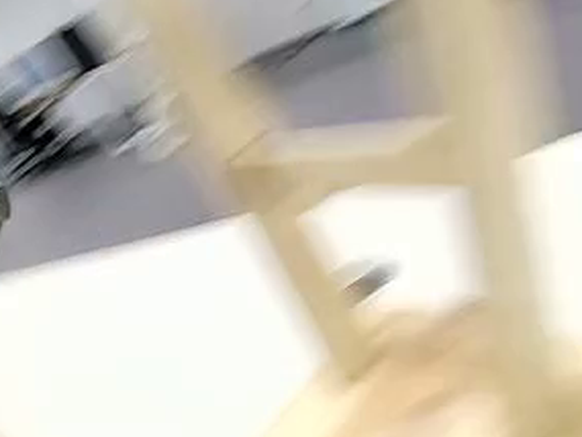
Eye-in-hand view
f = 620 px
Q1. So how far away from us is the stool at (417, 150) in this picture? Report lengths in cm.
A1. Its depth is about 20.1 cm.

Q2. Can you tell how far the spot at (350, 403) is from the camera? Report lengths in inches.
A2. About 12.5 in.

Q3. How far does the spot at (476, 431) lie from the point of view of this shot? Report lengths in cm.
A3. Roughly 25.8 cm from the viewpoint.

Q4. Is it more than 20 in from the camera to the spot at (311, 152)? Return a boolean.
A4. False

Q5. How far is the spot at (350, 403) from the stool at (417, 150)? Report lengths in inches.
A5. Looks like 6.5 in.

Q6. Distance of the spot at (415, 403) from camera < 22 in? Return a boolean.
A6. True

